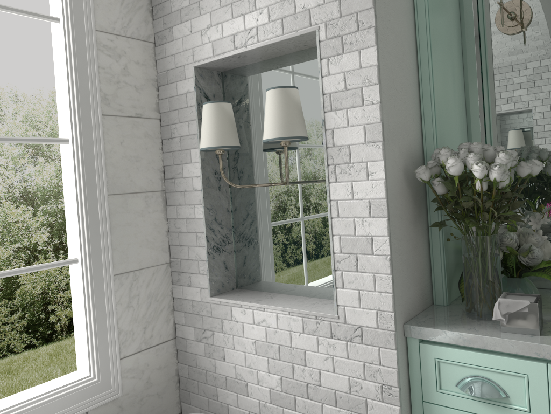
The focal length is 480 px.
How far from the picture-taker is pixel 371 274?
1.73 meters

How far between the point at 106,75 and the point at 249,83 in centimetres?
66

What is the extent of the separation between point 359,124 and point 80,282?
136 cm

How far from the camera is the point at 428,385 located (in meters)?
1.69

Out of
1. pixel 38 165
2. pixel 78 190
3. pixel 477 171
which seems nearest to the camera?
pixel 477 171

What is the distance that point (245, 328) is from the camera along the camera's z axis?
2127 millimetres

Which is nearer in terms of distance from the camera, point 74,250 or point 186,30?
point 74,250

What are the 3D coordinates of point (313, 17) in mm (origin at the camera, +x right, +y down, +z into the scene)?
(147, -644, 1816)

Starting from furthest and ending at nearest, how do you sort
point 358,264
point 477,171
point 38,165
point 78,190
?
point 38,165 → point 78,190 → point 358,264 → point 477,171

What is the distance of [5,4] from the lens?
672 centimetres

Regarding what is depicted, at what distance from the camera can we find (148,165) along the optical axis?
92.4 inches

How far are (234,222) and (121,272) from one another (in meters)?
0.58

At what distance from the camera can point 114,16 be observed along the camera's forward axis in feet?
7.33

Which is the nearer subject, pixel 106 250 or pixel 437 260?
pixel 437 260

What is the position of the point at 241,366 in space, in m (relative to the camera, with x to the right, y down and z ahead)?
(-0.15, 0.81, 2.16)

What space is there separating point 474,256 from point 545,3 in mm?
1161

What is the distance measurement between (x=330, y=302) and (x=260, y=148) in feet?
2.53

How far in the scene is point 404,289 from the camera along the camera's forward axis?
5.75 ft

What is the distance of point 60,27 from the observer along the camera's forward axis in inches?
81.1

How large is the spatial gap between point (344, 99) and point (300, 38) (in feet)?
1.13

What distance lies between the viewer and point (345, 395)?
1818 mm

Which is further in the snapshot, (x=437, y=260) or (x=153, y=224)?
(x=153, y=224)

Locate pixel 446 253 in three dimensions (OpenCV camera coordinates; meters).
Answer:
(0.70, 0.27, 1.94)
